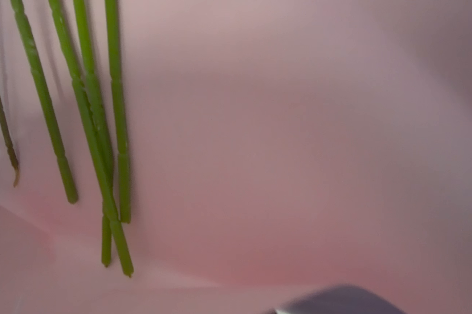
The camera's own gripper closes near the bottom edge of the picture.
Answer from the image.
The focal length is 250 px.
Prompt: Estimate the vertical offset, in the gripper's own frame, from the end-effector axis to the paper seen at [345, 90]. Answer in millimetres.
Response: up by 71 millimetres

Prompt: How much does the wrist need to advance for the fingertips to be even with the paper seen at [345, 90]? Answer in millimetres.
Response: 22 millimetres

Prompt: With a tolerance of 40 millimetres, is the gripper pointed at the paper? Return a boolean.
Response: false

